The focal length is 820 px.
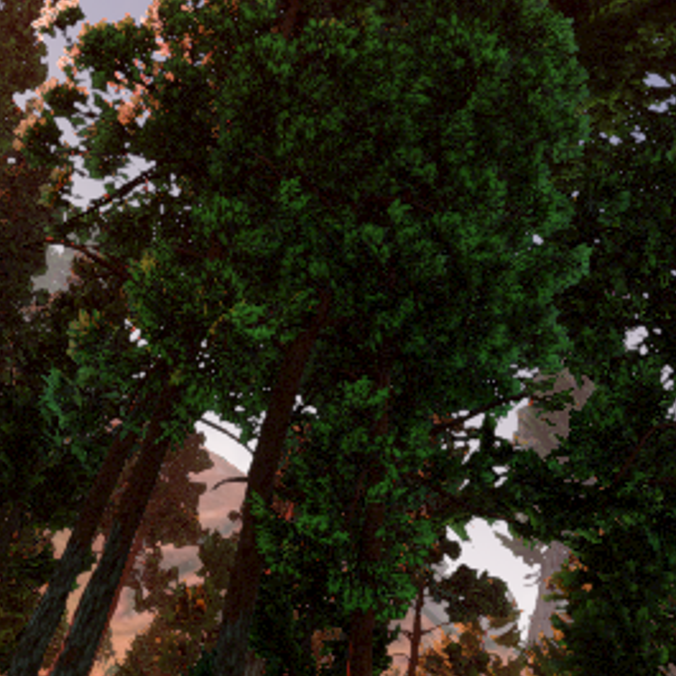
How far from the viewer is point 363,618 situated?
668 inches

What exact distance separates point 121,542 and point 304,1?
15.6m

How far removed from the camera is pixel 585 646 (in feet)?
101

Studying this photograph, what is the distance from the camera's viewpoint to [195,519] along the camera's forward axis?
57.5m

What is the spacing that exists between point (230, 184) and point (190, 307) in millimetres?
4588

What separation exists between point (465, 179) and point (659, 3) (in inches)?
699

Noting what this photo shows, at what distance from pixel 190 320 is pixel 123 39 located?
6.24 m

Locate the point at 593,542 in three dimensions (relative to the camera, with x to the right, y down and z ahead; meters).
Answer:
(7.82, 6.40, 29.95)

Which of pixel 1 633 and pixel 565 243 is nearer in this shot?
pixel 565 243

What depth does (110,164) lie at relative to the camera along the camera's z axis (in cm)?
2029

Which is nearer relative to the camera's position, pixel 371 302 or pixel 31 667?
pixel 371 302

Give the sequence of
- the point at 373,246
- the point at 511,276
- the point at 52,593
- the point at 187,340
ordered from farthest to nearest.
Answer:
the point at 52,593 > the point at 187,340 > the point at 511,276 > the point at 373,246

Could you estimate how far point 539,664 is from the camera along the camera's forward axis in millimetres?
49792

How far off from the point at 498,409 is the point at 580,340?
6.34 metres

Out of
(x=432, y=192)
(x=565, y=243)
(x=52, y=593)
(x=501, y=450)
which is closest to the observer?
(x=52, y=593)

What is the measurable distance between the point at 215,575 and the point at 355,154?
36570mm

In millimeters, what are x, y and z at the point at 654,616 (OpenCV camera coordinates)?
(11032, 9941, 34708)

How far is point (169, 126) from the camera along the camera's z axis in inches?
778

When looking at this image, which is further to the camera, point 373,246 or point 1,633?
point 1,633

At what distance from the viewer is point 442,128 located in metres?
19.8

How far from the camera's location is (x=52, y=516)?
3434 centimetres

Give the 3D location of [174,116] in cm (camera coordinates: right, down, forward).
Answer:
(-406, -553, 1937)

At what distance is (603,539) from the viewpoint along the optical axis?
3239 cm
